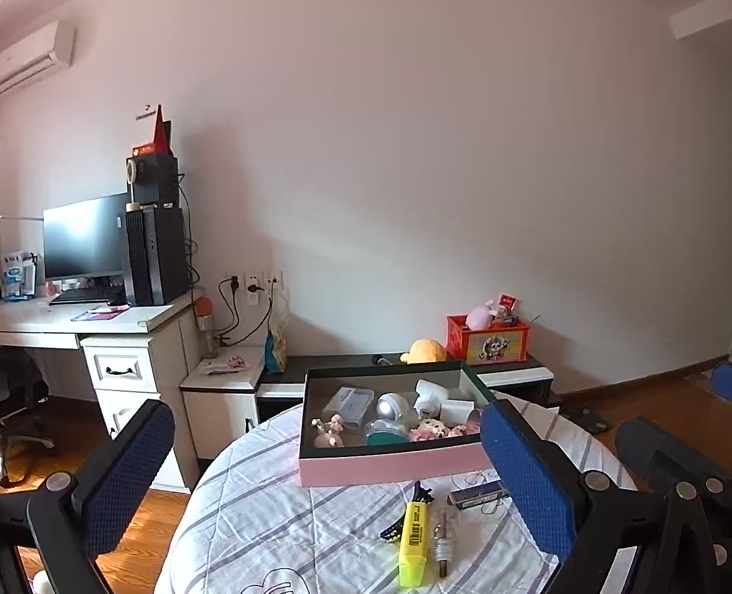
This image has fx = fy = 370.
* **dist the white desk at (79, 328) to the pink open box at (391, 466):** 118.6 centimeters
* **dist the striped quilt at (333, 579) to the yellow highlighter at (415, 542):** 8.5 centimeters
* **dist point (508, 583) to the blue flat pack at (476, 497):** 12.4 centimeters
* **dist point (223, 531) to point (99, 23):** 237.1 centimeters
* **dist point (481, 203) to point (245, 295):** 113.5 centimeters
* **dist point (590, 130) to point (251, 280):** 190.6 centimeters
